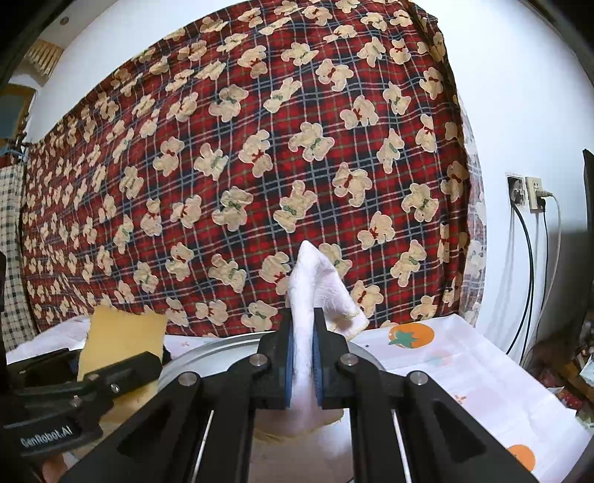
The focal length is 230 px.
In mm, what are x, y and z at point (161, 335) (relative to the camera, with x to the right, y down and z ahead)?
(-92, 53, 126)

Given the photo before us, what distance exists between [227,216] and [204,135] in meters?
0.17

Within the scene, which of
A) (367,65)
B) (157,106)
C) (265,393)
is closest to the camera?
(265,393)

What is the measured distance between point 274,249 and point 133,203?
0.33m

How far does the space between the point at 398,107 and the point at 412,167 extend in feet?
0.41

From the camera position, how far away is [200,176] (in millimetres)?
368

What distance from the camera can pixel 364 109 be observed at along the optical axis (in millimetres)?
329

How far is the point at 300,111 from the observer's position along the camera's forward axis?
0.33 metres

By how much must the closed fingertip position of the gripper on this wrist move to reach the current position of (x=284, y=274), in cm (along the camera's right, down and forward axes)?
(-2.8, -0.5, 27.1)

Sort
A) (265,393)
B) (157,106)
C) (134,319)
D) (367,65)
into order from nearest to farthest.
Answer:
(265,393) → (134,319) → (367,65) → (157,106)

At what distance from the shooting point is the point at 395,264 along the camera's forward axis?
398 mm

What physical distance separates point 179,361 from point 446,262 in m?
0.48

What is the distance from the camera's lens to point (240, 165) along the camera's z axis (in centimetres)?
35.2

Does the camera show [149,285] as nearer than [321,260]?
No

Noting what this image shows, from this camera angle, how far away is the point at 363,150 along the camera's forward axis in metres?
0.35

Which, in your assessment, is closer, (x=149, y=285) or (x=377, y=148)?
(x=377, y=148)

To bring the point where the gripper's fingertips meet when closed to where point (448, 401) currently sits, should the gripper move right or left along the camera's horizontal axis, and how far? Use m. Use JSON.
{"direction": "right", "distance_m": 0.047}

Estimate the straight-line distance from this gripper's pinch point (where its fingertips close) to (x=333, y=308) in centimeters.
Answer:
2.4

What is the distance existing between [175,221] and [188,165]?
110mm

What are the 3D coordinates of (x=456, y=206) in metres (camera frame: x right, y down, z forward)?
(0.292, -0.093, 0.345)

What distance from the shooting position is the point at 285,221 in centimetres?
37.9

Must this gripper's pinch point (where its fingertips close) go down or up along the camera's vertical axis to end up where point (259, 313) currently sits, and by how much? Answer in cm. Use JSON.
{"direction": "down", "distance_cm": 7.3}

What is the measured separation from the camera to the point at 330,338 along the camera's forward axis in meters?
0.09

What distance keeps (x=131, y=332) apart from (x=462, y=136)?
1.711 ft

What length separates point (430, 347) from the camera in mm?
317

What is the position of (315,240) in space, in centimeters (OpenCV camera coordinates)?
(2.8, -2.7, 38.7)
